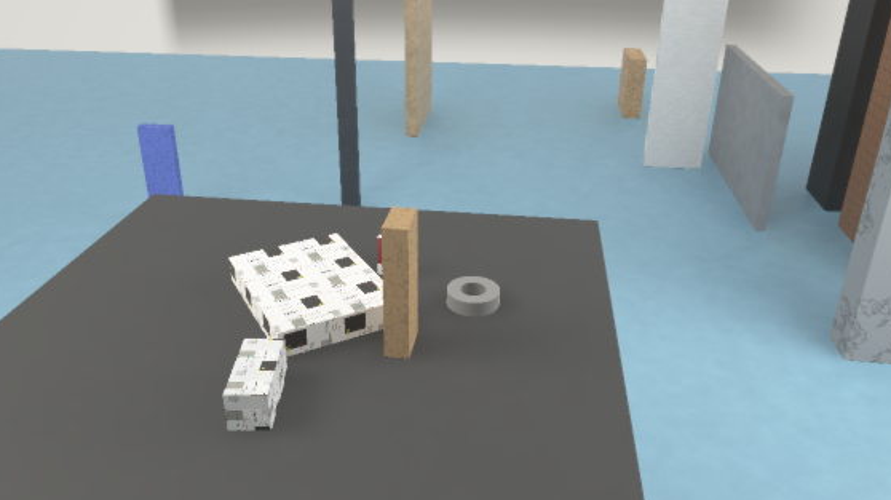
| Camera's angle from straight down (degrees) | 63° |
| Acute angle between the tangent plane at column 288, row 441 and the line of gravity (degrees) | 90° |
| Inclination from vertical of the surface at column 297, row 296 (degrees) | 90° |
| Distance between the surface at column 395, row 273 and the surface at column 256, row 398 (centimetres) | 18.4 centimeters |
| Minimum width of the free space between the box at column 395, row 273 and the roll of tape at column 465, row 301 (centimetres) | 6.2 centimeters |
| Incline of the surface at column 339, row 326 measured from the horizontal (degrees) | 89° |
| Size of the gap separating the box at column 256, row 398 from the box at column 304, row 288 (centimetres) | 2.2 centimeters |
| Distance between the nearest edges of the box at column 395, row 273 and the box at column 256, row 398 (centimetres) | 10.5 centimeters |
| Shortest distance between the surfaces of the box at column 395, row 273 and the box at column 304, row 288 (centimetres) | 0.7 centimeters |
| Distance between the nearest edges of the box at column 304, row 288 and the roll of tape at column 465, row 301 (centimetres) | 6.6 centimeters |
